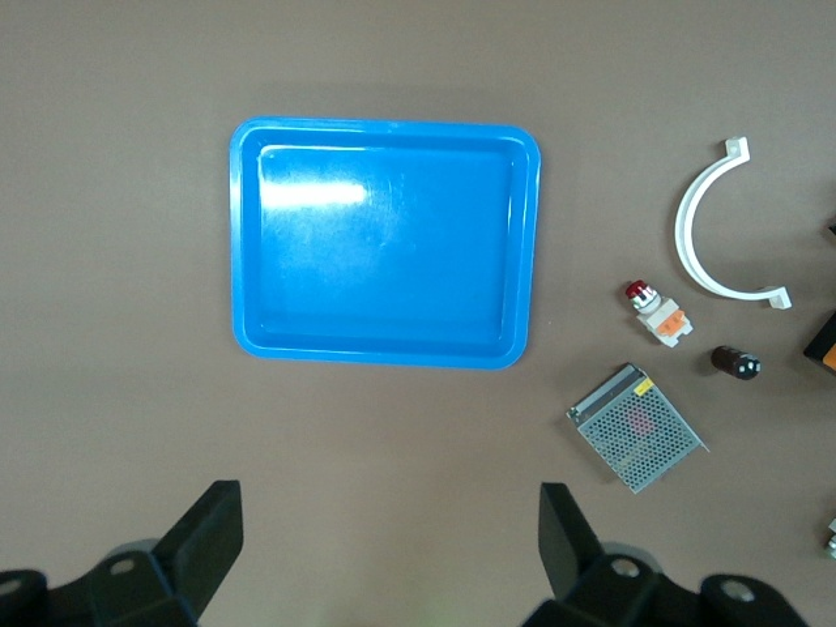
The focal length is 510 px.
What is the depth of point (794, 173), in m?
0.561
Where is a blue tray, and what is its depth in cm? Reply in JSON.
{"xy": [384, 234], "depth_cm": 58.1}
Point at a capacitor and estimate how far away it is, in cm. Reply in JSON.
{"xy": [741, 365], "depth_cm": 54.4}
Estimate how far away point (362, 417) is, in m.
0.619
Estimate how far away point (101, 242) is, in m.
0.588
